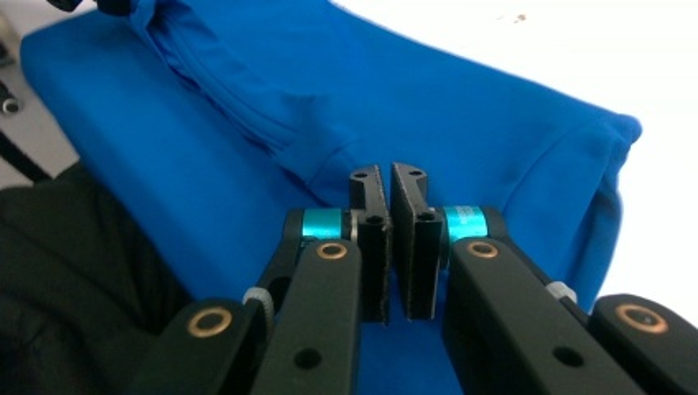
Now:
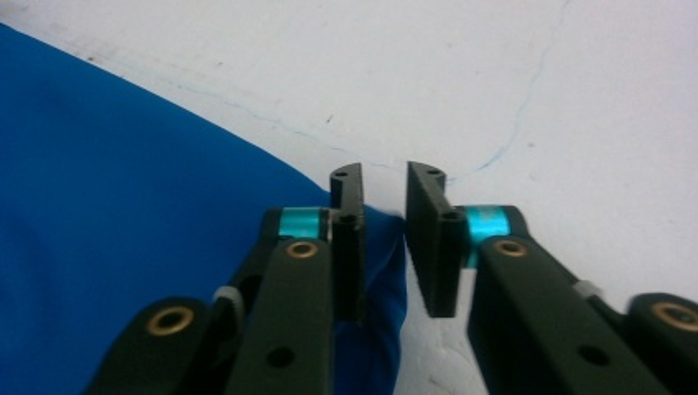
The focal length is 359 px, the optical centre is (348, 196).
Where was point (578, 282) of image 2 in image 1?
on the gripper
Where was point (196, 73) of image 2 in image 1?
out of view
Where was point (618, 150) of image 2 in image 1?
out of view
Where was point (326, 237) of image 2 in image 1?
on the gripper
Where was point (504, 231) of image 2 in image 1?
on the gripper
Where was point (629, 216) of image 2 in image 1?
out of view
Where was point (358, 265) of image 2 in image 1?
on the gripper
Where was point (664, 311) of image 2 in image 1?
on the gripper
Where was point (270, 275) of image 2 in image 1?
on the gripper
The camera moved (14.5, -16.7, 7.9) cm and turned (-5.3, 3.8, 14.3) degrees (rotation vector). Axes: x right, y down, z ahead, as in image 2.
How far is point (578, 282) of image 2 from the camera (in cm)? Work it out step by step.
Same point in image 1: it moves with the camera, so can't triangulate
Depth by eye ≈ 6.5 cm
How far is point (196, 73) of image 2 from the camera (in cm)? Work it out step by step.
Same point in image 1: out of view, so can't triangulate
Depth by eye ≈ 19.1 cm
